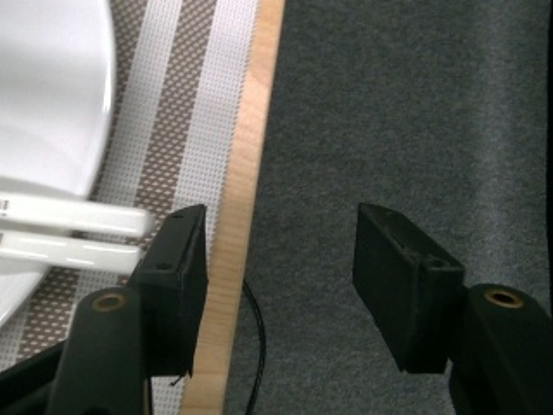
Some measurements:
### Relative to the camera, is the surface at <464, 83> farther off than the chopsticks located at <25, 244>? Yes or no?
Yes.

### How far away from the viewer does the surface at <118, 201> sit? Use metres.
0.113

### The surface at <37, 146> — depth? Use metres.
0.102

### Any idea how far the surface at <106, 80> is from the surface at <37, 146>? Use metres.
0.028

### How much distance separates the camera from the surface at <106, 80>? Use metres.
0.099

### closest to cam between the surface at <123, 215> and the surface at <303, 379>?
surface at <123, 215>

